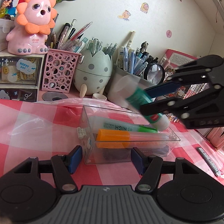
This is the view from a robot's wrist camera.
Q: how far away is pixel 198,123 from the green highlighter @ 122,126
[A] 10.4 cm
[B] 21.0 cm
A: A
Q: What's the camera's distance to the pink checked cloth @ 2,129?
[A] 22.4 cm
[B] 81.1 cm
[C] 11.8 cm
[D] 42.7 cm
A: C
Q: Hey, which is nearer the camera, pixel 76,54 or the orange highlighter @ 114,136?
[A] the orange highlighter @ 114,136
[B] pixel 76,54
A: A
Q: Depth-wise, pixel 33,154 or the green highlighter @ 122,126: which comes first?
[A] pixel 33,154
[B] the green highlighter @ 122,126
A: A
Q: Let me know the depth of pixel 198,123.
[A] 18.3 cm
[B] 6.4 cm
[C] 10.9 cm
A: C
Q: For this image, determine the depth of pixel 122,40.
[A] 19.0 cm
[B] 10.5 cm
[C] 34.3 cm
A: C
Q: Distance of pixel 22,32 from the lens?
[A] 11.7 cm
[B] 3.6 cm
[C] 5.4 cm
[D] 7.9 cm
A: A
